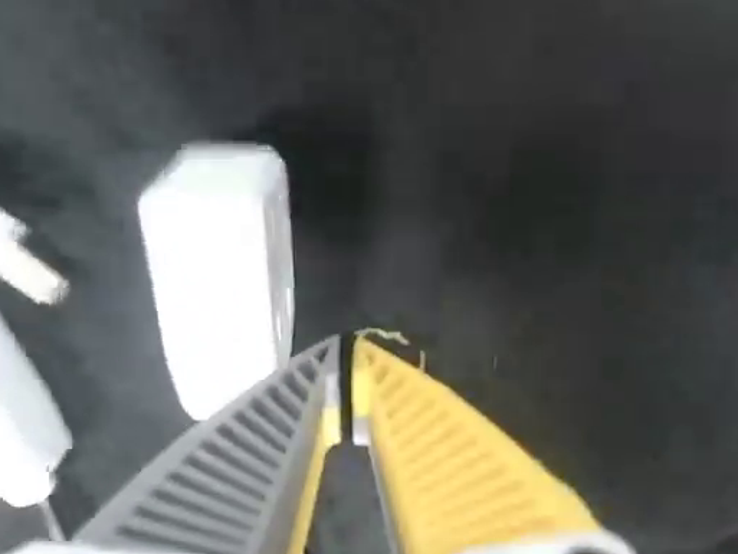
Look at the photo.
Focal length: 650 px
Compute the depth of the spot at pixel x=397, y=325 in camera coordinates.
15.6 centimeters

The spot at pixel x=121, y=48 or the spot at pixel x=79, y=386, which one's closer?
the spot at pixel x=121, y=48

the spot at pixel x=22, y=16 vs the spot at pixel x=181, y=215, which is further away
the spot at pixel x=22, y=16

how far is the spot at pixel x=121, y=48 from the spot at pixel x=157, y=154 in real life
2.3 centimeters

Give me the depth of the spot at pixel x=157, y=154.
14.4 centimeters

Is the camera more than 20 centimeters away from the spot at pixel x=720, y=111?
no

How long would a straight line from the spot at pixel x=22, y=16 to the spot at pixel x=181, y=215 be?
6.1 centimeters

